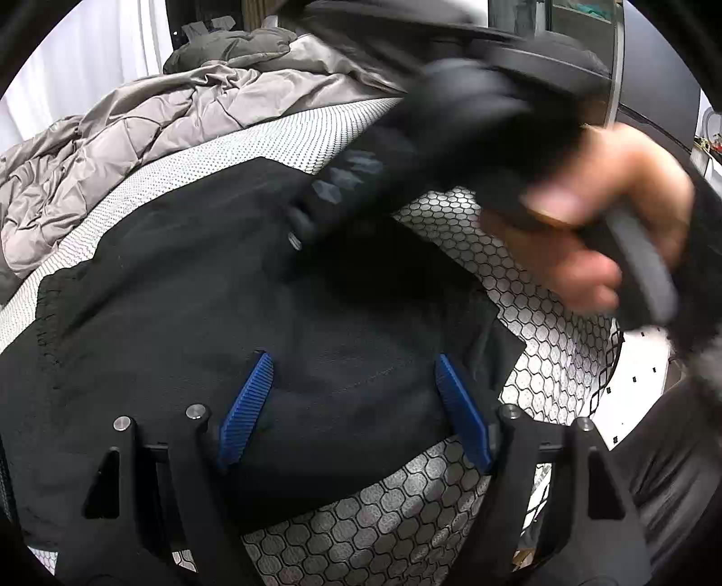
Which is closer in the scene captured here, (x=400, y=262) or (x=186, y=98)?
(x=400, y=262)

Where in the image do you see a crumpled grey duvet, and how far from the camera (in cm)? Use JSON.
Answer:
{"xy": [136, 135], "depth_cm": 46.3}

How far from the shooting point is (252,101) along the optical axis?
0.556m

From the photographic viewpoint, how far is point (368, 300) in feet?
0.539

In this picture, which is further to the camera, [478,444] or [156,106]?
[156,106]

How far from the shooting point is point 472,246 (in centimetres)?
19.9

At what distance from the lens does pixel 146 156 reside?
49.4 centimetres

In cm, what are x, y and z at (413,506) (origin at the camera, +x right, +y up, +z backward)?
(2.9, -10.6, -10.3)

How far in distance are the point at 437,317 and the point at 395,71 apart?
724 millimetres

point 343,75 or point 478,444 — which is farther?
point 343,75

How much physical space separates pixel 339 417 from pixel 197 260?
5.83 inches

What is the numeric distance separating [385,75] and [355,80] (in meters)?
0.080

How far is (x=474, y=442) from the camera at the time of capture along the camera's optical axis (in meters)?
0.072

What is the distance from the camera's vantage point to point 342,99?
2.036 ft

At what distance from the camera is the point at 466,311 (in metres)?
0.160

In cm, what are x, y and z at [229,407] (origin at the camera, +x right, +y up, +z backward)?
(-4.0, -3.9, -7.8)

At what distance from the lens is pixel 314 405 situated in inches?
4.88

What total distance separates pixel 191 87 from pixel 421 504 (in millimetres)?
910
